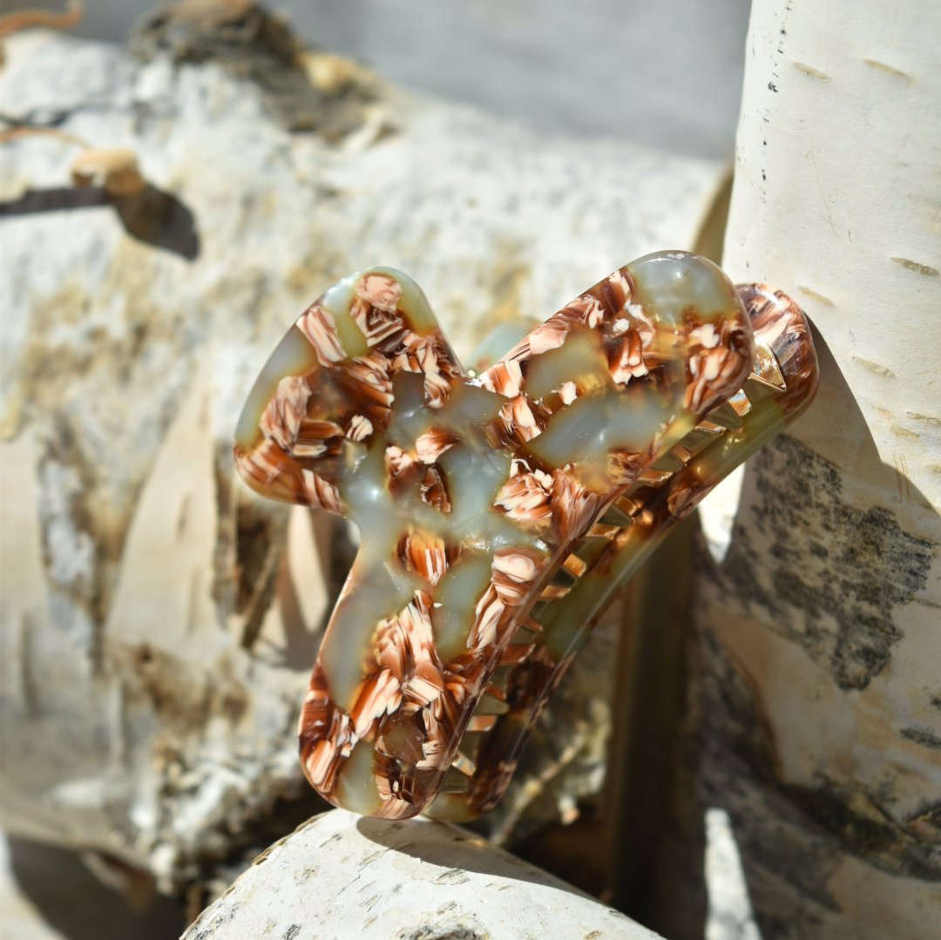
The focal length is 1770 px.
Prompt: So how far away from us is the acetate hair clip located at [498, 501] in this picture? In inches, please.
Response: 8.3

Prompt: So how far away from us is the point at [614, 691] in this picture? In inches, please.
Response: 10.7

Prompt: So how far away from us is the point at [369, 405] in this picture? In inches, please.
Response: 8.6

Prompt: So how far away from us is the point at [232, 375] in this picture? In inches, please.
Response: 10.8

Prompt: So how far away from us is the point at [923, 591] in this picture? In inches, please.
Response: 8.6

